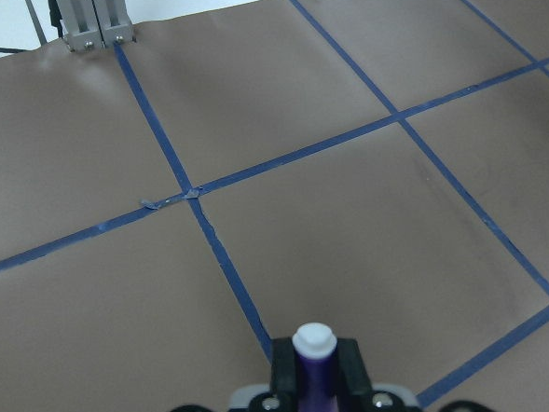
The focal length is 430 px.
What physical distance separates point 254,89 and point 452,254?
0.262 m

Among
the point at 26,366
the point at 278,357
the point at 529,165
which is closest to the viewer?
the point at 278,357

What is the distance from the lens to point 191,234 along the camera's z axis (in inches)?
14.54

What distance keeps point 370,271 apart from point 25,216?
0.293 metres

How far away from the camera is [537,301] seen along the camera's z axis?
1.221 ft

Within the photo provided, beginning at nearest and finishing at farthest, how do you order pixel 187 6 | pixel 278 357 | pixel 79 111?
pixel 278 357
pixel 79 111
pixel 187 6

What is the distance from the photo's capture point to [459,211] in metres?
0.414

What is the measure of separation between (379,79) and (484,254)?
230 millimetres

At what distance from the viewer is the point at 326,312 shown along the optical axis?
346mm

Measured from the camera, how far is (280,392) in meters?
0.117

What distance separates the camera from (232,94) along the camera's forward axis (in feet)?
1.515

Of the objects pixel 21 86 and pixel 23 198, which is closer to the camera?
pixel 23 198

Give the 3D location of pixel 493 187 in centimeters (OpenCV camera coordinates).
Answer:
(22.1, -1.8, 43.4)

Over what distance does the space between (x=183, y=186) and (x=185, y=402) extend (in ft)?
0.595

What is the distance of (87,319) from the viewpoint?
1.058 ft

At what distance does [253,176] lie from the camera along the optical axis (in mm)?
409

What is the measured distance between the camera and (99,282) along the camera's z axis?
1.110ft

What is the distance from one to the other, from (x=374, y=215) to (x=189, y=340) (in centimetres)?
19.7

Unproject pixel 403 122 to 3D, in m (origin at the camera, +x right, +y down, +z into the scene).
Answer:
(0.140, -0.091, 0.469)

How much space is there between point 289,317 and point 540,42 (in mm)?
522

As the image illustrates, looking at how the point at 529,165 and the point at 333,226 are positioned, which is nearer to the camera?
the point at 333,226

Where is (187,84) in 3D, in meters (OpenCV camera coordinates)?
(-0.092, -0.129, 0.463)

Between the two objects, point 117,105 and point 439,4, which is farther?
point 439,4
